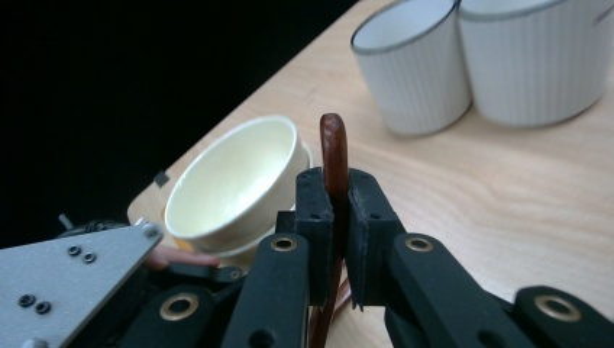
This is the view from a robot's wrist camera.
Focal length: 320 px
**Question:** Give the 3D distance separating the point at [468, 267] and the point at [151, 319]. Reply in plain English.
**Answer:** Somewhere around 0.19 metres.

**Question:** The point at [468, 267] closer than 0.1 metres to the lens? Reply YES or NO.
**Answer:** NO.

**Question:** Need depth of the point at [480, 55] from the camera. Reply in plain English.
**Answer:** It's roughly 0.22 metres from the lens.

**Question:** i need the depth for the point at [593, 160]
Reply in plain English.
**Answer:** About 0.20 metres.

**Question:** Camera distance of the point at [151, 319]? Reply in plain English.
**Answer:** Close to 0.05 metres.

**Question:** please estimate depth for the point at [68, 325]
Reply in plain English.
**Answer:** The depth is 0.12 metres.

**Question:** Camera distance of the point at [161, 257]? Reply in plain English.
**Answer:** 0.18 metres.

